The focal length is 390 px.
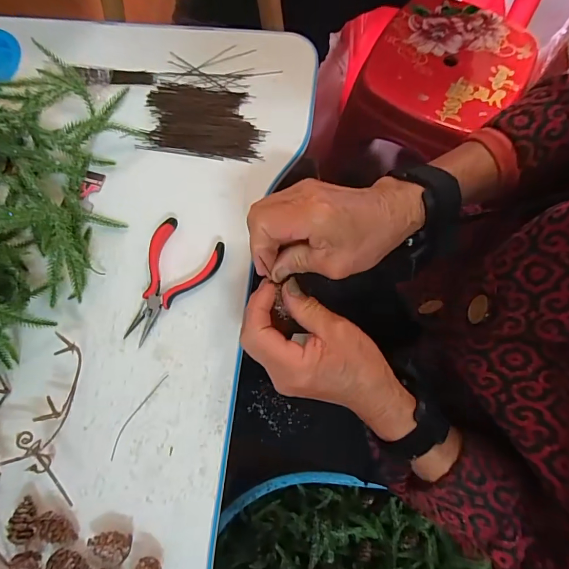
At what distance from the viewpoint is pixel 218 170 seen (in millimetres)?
425

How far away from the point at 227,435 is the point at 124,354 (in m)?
0.126

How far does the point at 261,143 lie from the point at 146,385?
10.97 inches

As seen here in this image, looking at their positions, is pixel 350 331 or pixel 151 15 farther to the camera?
pixel 151 15

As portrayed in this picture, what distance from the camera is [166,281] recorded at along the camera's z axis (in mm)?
388

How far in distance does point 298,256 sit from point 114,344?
0.202m

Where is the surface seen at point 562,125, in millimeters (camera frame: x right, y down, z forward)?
(214, -122, 327)

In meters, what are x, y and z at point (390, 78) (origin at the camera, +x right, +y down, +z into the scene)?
(0.178, -0.352, 0.708)

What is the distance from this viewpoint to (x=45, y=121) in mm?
439

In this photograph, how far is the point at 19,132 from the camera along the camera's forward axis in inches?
15.99

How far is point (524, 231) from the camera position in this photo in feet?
0.978

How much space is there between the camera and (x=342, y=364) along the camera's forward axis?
0.943 ft

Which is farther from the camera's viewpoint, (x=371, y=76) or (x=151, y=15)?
(x=151, y=15)

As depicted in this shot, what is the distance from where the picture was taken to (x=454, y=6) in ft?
2.459

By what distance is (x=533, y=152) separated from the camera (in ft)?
1.071

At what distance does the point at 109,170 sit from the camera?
42.0cm

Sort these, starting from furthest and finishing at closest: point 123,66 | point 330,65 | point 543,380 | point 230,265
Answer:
point 330,65
point 123,66
point 230,265
point 543,380

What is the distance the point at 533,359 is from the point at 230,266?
0.887 feet

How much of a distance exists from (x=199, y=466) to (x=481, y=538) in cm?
23.4

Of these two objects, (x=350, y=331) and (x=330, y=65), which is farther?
(x=330, y=65)

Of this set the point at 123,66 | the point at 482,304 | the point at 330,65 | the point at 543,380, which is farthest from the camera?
the point at 330,65

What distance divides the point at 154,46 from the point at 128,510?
0.498 m

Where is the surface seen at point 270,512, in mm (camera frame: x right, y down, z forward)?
(-28, 409, 667)
